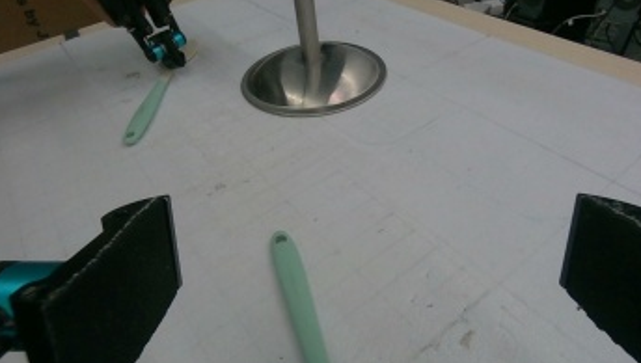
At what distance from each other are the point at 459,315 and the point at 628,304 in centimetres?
15.0

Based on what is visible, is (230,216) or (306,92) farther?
(306,92)

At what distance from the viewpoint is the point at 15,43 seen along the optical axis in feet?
5.228

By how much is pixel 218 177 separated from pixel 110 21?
217 millimetres

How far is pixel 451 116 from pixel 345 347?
219mm

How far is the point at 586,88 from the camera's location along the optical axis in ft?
1.163

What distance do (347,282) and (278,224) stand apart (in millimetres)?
66

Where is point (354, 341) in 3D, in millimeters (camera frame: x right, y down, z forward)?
(18, 83, 208)

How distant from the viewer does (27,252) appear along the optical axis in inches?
10.95

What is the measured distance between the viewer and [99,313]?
0.215ft

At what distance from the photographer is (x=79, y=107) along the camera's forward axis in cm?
42.0

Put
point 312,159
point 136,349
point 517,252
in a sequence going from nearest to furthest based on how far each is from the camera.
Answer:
point 136,349 < point 517,252 < point 312,159

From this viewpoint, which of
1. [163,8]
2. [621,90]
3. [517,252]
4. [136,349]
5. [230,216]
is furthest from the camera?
[163,8]

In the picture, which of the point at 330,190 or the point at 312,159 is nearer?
the point at 330,190

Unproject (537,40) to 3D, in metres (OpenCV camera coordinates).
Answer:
(0.237, -0.154, 0.440)

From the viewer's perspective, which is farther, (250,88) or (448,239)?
(250,88)

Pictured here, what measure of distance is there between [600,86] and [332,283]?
304mm

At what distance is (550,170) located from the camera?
284mm

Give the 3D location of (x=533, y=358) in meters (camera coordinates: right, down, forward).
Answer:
(0.104, 0.086, 0.192)

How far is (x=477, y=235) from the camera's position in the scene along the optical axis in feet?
0.819

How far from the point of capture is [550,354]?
0.631ft

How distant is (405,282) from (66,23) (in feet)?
6.246

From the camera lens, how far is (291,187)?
299mm
